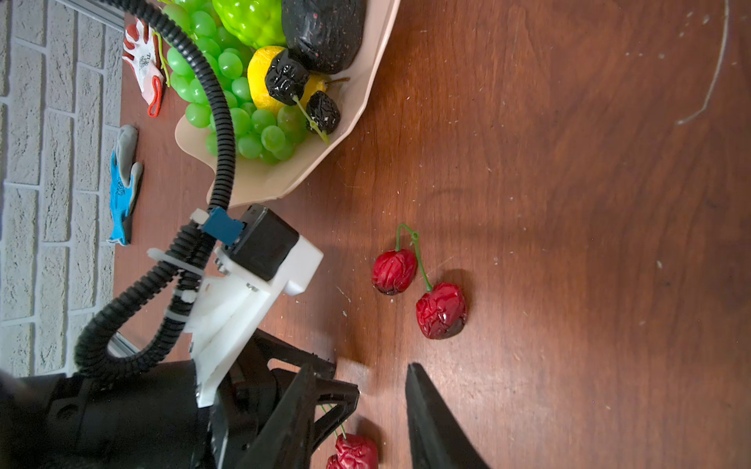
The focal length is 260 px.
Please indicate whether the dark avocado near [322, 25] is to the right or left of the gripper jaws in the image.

Left

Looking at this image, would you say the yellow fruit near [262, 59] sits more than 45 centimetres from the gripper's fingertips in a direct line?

No

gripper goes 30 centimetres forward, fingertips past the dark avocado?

Yes

